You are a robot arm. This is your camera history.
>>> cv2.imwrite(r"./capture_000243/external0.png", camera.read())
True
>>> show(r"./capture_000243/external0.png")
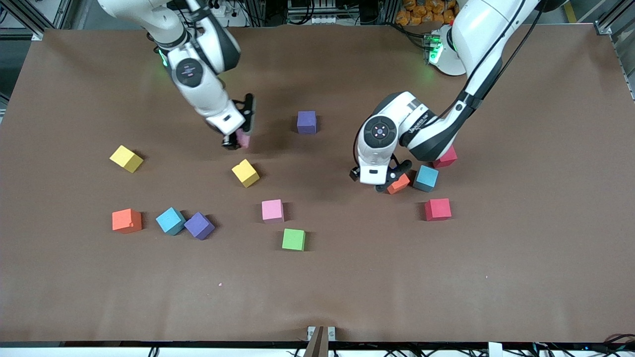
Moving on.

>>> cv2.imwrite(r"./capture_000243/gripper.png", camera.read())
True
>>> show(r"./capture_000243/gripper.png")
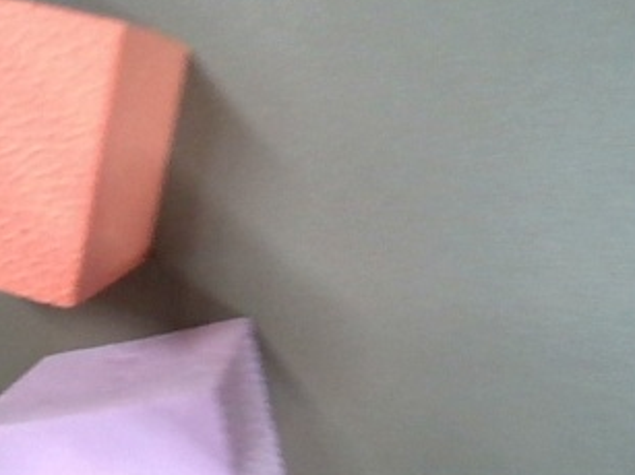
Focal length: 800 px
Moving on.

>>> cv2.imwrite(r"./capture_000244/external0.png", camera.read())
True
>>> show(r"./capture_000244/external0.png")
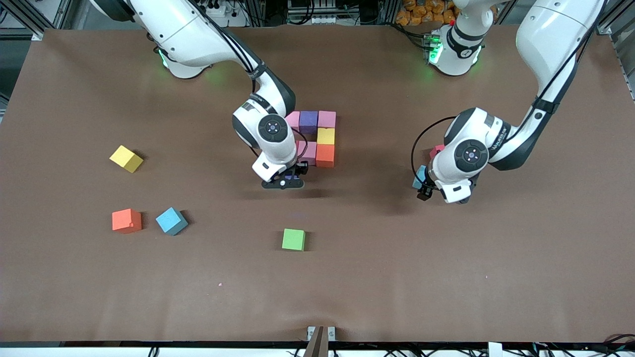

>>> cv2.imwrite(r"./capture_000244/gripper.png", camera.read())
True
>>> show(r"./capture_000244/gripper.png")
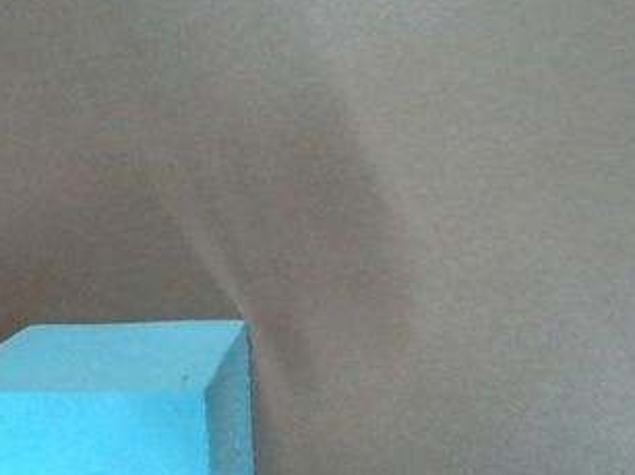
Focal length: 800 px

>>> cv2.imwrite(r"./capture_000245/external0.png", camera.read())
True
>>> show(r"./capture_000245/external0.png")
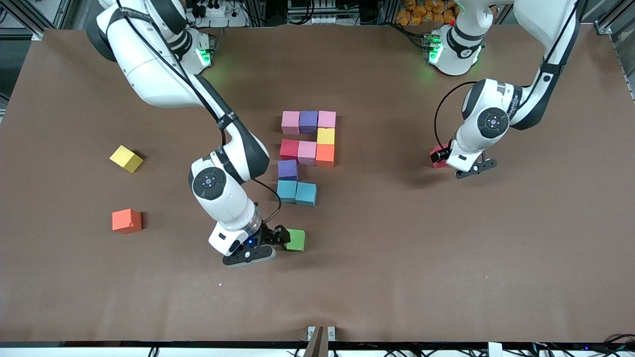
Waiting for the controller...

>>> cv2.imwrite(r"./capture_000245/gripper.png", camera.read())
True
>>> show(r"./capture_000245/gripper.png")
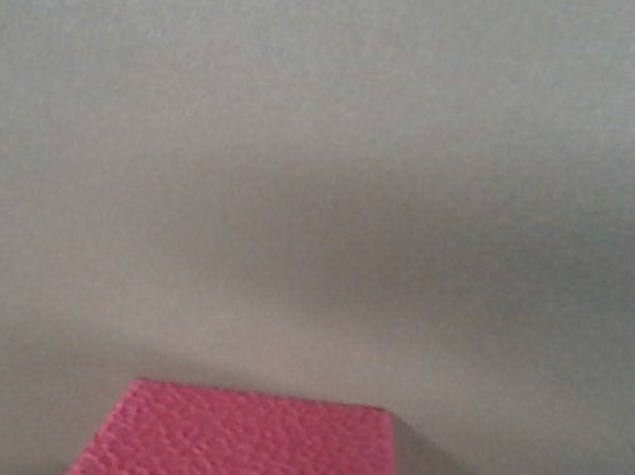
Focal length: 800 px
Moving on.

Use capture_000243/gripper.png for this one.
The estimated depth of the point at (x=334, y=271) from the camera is 22cm.
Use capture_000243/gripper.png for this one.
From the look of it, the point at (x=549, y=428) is 23cm from the camera.
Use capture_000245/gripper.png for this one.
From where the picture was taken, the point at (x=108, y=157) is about 17cm away.
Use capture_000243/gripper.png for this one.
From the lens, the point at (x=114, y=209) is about 18cm away.
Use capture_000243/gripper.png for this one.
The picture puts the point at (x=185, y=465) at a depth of 17cm.
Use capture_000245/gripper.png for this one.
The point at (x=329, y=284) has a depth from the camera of 18cm.
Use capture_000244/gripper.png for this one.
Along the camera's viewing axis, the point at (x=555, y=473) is 21cm out.
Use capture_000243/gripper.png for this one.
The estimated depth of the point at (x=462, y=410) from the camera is 23cm.
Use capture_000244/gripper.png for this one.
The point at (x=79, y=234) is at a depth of 21cm.
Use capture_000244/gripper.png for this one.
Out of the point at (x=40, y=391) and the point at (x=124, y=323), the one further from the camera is the point at (x=124, y=323).
